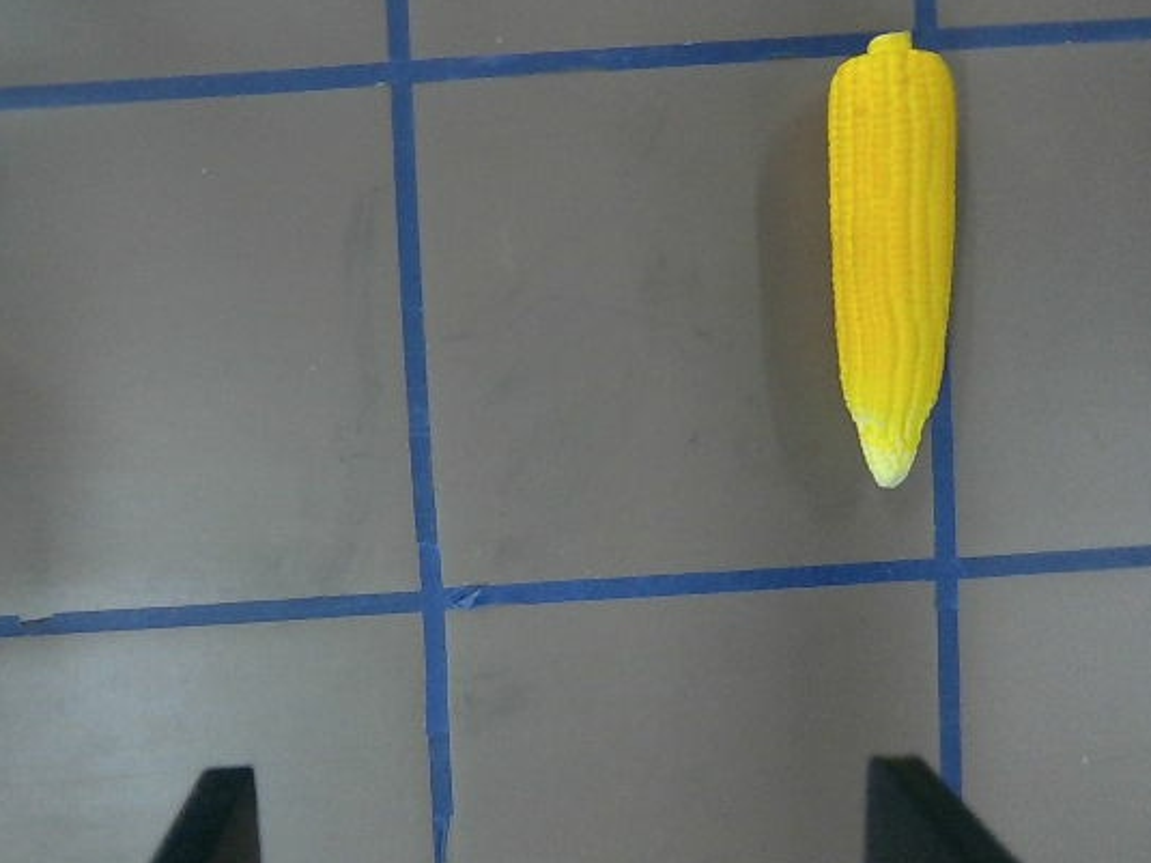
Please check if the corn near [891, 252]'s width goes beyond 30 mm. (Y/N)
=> Y.
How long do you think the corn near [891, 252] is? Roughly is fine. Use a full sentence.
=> The length of the corn near [891, 252] is about 189 mm.
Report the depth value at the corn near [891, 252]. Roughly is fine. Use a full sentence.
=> The corn near [891, 252] sits 407 mm from the camera.
